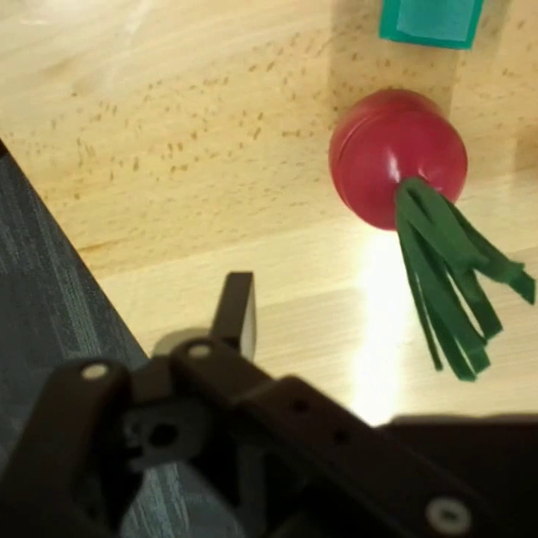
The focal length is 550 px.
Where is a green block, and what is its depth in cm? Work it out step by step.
Position in the image: (433, 23)
Edge pixels: (380, 24), (477, 24)
Apparent size = 477 - 380 = 97 px
True size: about 3.3 cm
Distance from the camera = focal length * true size / apparent size = 550 * 3.3 / 97 = 18.7 cm
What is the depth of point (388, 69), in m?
0.225
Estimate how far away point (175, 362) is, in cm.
11.0
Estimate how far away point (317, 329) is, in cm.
31.0
